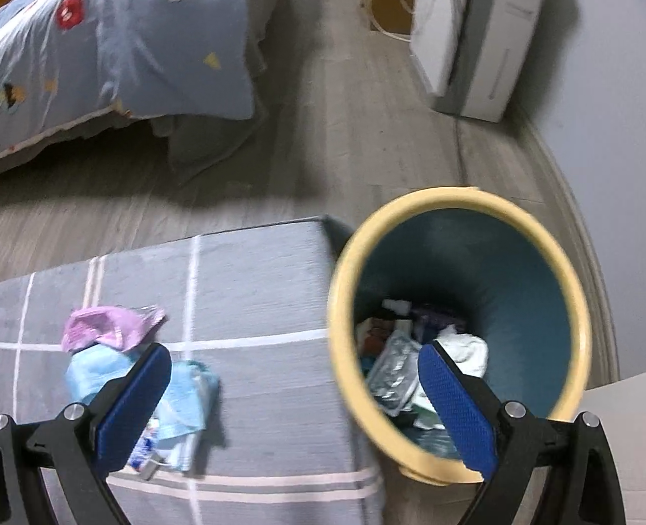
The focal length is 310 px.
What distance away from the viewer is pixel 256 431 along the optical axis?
212mm

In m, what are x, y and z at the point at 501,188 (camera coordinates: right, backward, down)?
(0.438, -0.647, -0.178)

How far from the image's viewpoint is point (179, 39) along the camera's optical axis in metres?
0.36

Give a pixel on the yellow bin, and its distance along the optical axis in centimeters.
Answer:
[461,331], 41.0 centimeters

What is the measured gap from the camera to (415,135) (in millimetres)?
718

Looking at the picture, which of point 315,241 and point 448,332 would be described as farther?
point 448,332

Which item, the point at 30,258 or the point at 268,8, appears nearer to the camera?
the point at 30,258

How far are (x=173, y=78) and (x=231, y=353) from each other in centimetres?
45.6

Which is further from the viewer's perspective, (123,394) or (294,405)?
(294,405)

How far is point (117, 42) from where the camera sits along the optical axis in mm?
335

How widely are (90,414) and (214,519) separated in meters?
0.21

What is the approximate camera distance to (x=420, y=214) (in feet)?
0.92

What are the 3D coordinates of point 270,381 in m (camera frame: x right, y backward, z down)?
(-0.040, -0.230, 0.095)

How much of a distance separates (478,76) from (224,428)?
3.009ft

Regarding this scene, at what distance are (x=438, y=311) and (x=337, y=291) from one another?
0.25 metres

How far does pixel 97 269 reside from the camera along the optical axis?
0.902 ft

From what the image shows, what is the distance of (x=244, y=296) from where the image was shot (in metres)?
0.26

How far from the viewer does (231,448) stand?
205 millimetres
